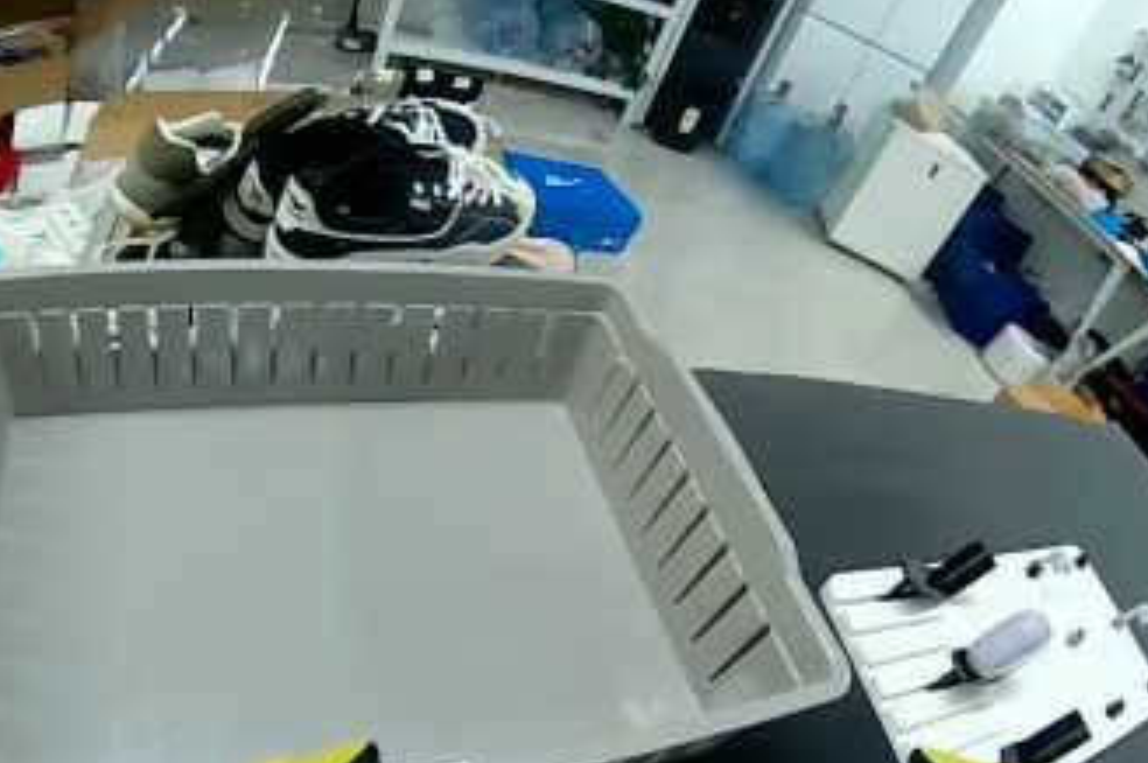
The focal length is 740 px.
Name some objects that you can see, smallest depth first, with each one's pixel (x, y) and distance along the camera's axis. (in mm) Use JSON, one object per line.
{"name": "black sneaker", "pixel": [330, 141], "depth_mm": 552}
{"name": "black sneaker", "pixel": [397, 204], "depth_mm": 564}
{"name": "blue box", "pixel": [582, 208], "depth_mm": 1382}
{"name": "cardboard box", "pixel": [1041, 397], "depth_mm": 2346}
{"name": "white plastic container", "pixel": [1013, 355], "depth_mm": 2669}
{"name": "white cabinet", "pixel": [904, 190], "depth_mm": 2682}

